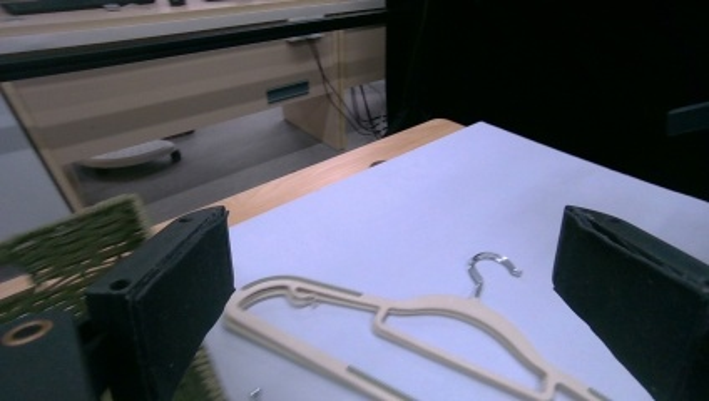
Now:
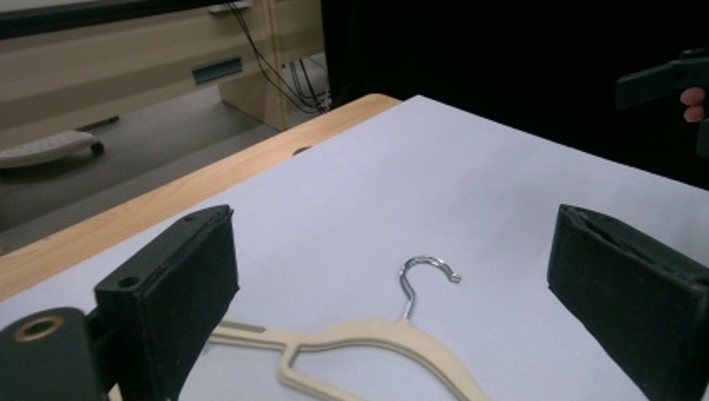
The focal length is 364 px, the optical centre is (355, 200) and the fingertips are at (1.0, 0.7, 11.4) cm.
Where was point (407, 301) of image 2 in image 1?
[475, 286]
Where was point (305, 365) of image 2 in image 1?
[393, 324]
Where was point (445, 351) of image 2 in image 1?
[509, 325]
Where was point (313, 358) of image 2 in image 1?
[400, 320]
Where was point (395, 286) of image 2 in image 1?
[465, 274]
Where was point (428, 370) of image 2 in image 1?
[495, 338]
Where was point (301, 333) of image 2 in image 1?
[391, 299]
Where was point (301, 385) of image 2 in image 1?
[393, 336]
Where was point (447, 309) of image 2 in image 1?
[510, 295]
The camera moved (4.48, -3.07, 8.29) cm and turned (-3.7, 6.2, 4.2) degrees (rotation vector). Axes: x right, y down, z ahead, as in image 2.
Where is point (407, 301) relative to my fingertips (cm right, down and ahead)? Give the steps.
Same point in image 1: (475, 286)
Lens distortion: small
Corrected for the turn = (475, 286) rotated by (3.7, -6.2, -4.2) degrees = (436, 252)
Shift in y = 252 - 301 = -49 px
Pixels from centre = 252 - 200 = 52 px
Depth = (focal length * move down - pixels from centre * move ahead) / shift = (364 * (-3.07) - 52 * 8.29) / (-49) = (-1117.48 - 431.08) / (-49) = -1548.56 / (-49) = 31.6 cm
Right of the camera = (x - centre x) * depth / focal length = (407 - 355) * 31.6 / 364 = 4.5 cm
Down from the camera = (y - centre y) * depth / focal length = (301 - 200) * 31.6 / 364 = 8.8 cm
From the fingertips = (right, down, depth) - fingertips = (4.5, 8.8, 31.6) - (1.0, 0.7, 11.4) = (3.5, 8.1, 20.2) cm
Between the fingers? no
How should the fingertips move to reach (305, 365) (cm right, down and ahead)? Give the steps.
Same point in image 1: (393, 324)
Lens distortion: small
Corrected for the turn = (393, 324) rotated by (3.7, -6.2, -4.2) degrees = (361, 296)
Shift in y = 296 - 365 = -69 px
Pixels from centre = 296 - 200 = 96 px
Depth = (focal length * move down - pixels from centre * move ahead) / shift = (364 * (-3.07) - 96 * 8.29) / (-69) = (-1117.48 - 795.84) / (-69) = -1913.32 / (-69) = 27.7 cm
Right of the camera = (x - centre x) * depth / focal length = (305 - 355) * 27.7 / 364 = -3.8 cm
Down from the camera = (y - centre y) * depth / focal length = (365 - 200) * 27.7 / 364 = 12.6 cm
From the fingertips = (right, down, depth) - fingertips = (-3.8, 12.6, 27.7) - (1.0, 0.7, 11.4) = (-4.8, 11.9, 16.3) cm
Between the fingers? no
